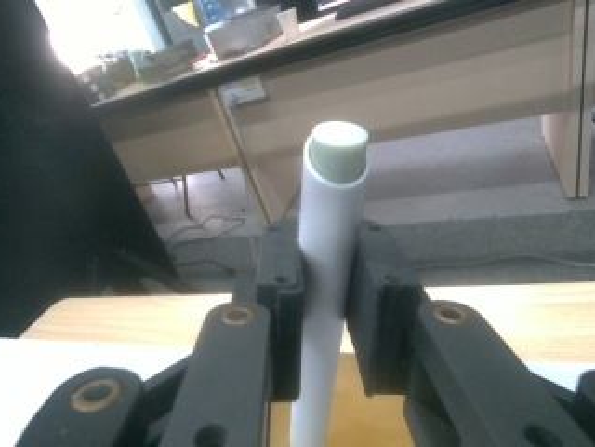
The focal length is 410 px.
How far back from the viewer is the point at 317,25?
153.3cm

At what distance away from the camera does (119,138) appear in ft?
6.108

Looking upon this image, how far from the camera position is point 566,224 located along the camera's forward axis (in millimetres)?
1448

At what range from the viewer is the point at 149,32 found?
3.250m

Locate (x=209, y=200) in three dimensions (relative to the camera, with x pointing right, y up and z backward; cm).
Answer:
(-53.1, 14.0, -241.5)

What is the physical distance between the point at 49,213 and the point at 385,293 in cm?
156.0

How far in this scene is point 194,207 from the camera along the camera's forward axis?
7.874 ft

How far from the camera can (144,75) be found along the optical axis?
5.762 feet

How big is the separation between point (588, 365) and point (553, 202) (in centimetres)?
148.1

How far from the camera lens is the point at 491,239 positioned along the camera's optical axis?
1.528 meters

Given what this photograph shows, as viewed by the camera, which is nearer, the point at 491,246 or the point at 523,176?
the point at 491,246

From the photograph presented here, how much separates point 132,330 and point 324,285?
46.1cm

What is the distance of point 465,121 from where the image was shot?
151.8 cm

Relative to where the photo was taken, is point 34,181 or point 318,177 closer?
point 318,177

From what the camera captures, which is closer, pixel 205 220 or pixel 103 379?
pixel 103 379

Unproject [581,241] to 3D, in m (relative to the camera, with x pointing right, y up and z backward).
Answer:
(0.984, -0.061, -1.427)

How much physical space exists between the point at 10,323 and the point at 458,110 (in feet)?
5.484
